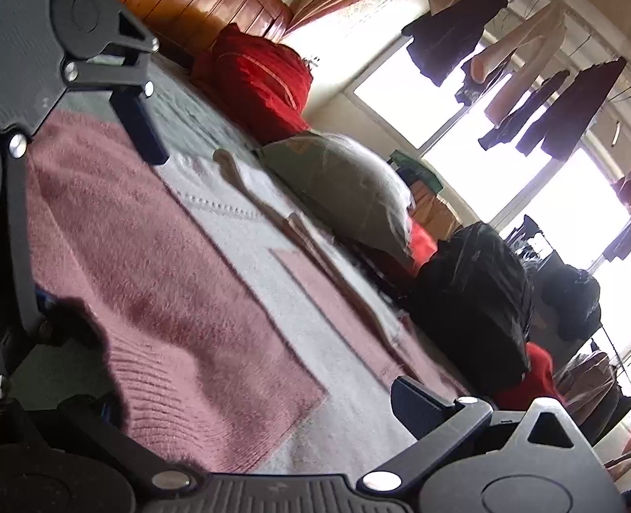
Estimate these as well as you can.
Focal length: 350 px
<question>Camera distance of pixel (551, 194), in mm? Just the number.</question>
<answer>2345</answer>
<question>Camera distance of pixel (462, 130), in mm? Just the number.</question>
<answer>2521</answer>
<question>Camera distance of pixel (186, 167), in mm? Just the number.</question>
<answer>366</answer>
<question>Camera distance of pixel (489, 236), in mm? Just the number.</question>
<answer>853</answer>
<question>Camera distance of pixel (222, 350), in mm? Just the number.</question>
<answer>190</answer>
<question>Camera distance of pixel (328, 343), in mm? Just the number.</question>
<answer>302</answer>
